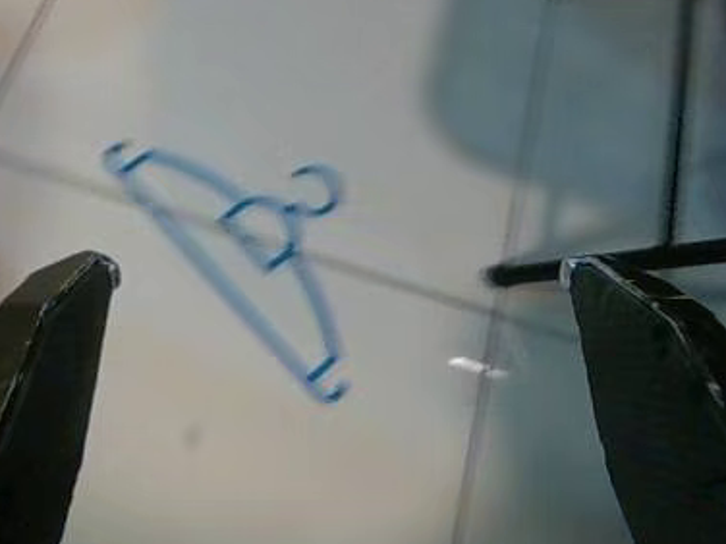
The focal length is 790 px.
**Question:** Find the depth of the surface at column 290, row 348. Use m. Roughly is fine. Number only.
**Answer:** 0.79

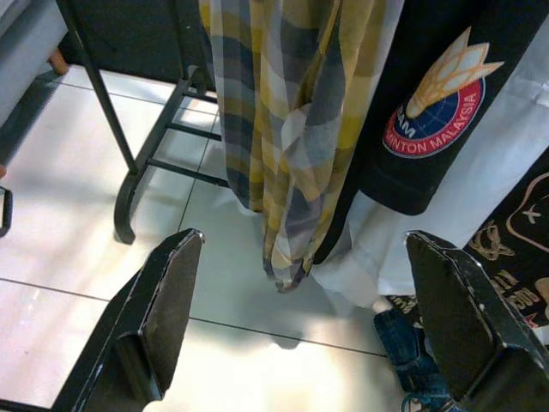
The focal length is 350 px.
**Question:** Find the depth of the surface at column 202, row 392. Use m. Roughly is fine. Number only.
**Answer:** 0.67

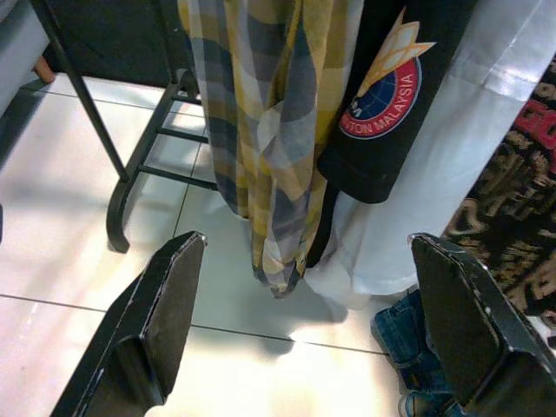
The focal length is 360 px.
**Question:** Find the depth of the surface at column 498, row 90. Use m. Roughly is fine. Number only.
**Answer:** 0.21

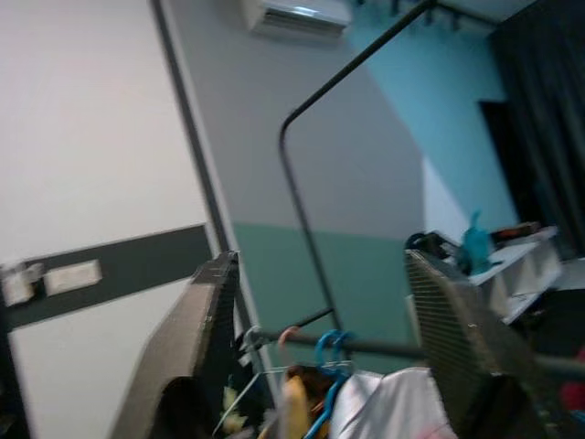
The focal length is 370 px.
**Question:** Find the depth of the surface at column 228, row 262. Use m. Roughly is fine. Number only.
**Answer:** 0.10

